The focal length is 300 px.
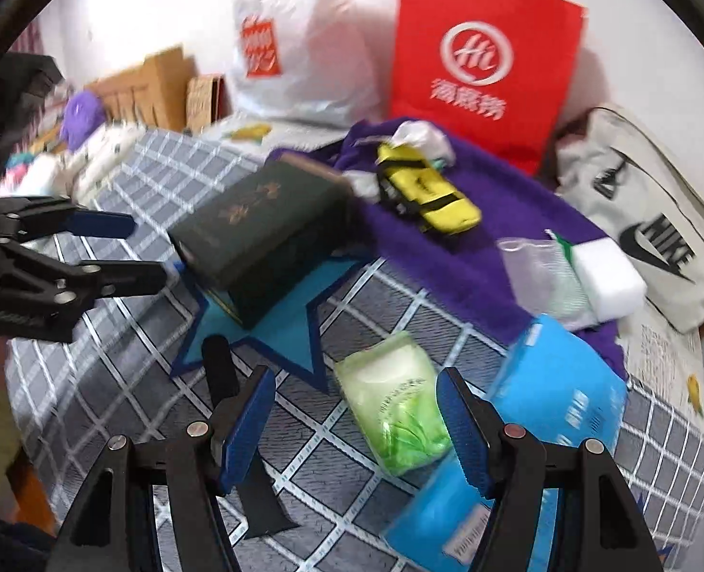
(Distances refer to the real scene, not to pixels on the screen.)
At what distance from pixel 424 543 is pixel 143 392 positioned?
19.5 cm

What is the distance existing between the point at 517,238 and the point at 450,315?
0.113 m

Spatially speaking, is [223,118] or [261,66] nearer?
[261,66]

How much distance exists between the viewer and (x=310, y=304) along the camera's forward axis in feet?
0.695

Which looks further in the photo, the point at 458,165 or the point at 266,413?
the point at 458,165

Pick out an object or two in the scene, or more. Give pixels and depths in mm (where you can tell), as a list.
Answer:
- purple towel (446,257): 196 mm
- white sponge block (609,271): 181 mm
- blue tissue pack (561,386): 120 mm
- green tissue pack (393,400): 154 mm
- clear bag (532,266)

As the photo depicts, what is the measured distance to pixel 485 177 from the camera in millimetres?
322

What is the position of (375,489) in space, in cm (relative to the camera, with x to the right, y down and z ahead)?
(1.3, 11.6, 13.9)

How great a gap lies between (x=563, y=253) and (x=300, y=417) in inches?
11.65

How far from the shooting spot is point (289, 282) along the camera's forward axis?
20.9cm

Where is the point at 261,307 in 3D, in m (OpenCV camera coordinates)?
(-0.062, 0.015, 0.195)

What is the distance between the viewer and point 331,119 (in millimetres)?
377

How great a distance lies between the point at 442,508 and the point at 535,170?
1.250ft

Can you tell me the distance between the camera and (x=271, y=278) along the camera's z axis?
0.187 metres

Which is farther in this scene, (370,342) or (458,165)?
(458,165)

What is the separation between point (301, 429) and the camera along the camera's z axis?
6.24 inches

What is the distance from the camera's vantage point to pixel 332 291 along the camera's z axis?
0.718 ft

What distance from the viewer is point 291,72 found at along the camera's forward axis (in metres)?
0.312
